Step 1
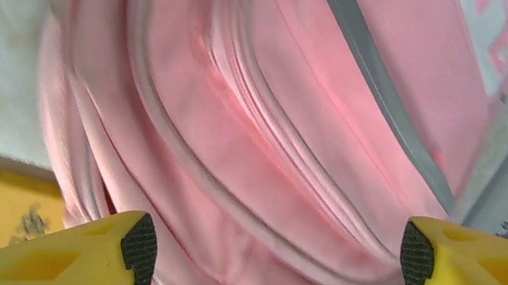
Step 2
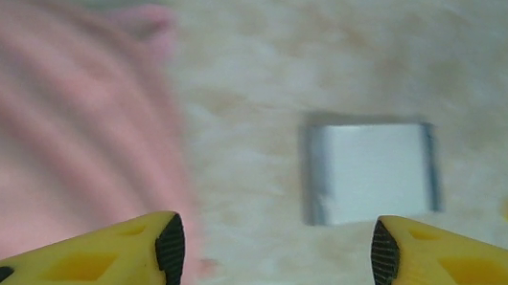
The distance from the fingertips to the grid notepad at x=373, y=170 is twenty-nine centimetres.
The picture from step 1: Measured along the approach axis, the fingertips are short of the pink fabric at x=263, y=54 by eight centimetres.
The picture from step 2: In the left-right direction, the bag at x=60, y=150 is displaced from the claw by sixteen centimetres left.
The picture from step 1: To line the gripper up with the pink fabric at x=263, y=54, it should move one centimetre left and two centimetres up.
